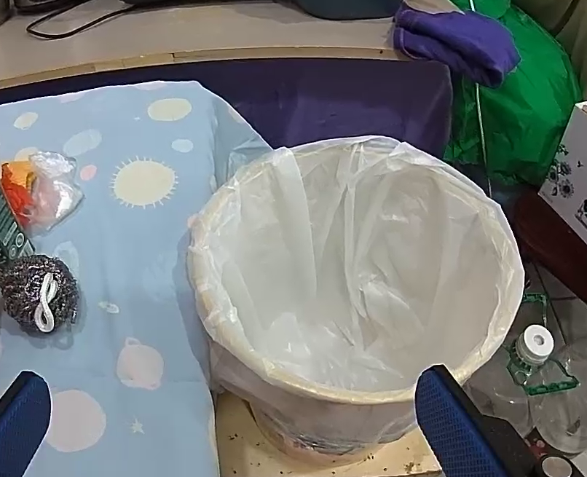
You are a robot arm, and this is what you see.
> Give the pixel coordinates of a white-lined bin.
(357, 271)
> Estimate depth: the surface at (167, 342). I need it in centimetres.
30.1
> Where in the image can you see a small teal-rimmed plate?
can't see any small teal-rimmed plate
